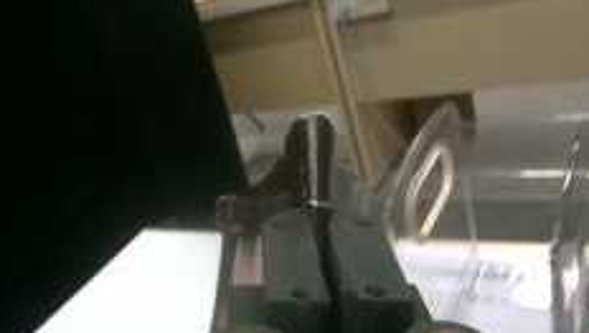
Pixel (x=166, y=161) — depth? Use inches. 64.7
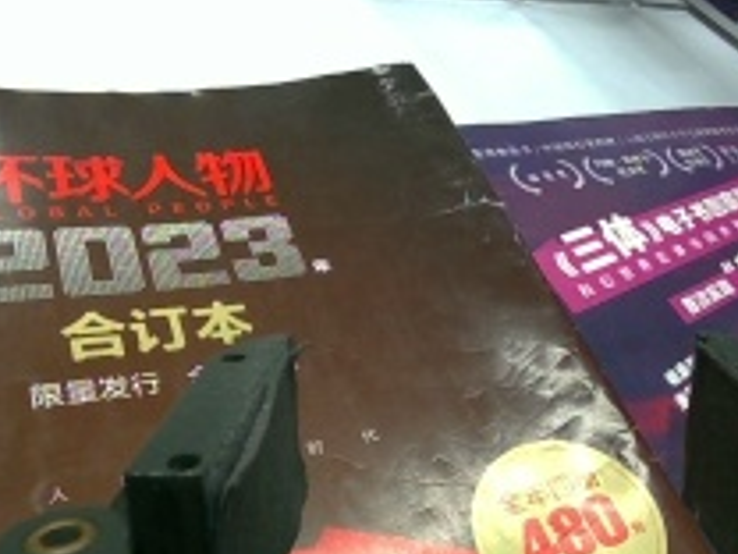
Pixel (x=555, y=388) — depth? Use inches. 7.5
